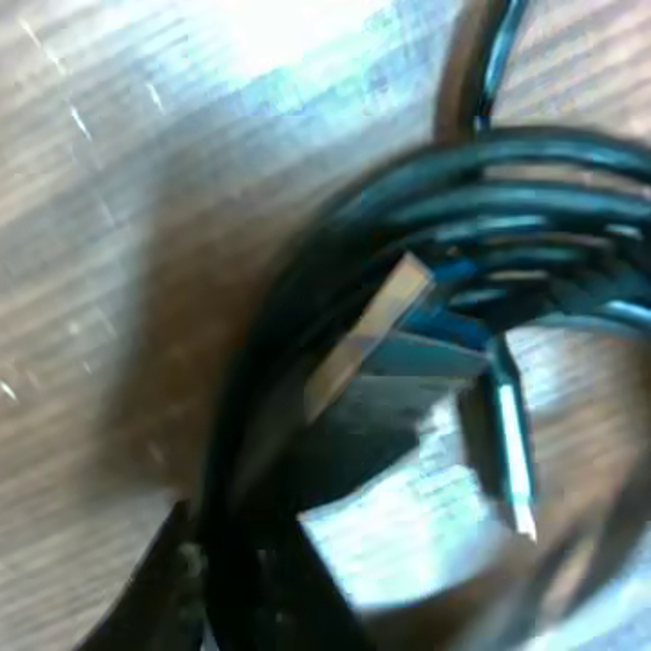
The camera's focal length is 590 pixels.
(1) how far till the fingertips are even with the metal plug @ [503, 443]
Roughly is fine.
Solution: It's 0.01 metres.
(2) Estimate the sideways and vertical offset of the metal plug @ [503, 443] from the gripper's line of sight. Roughly is fine.
Solution: The move is 0.05 metres to the right and 0.01 metres up.
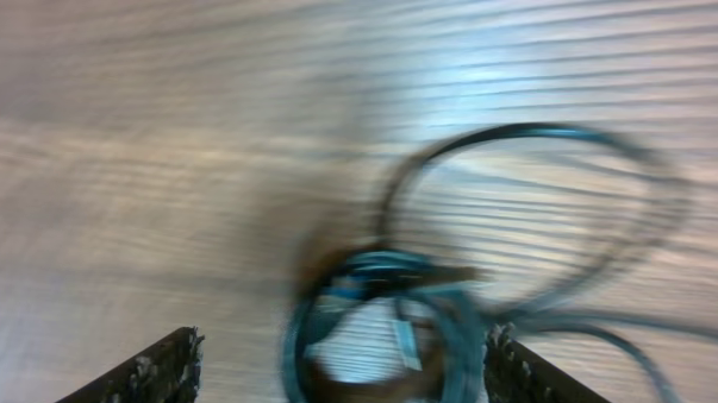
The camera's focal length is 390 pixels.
(3) how far till the fingertips are even with the coil @ [385, 342]
Roughly is fine.
Solution: It's 0.08 metres.
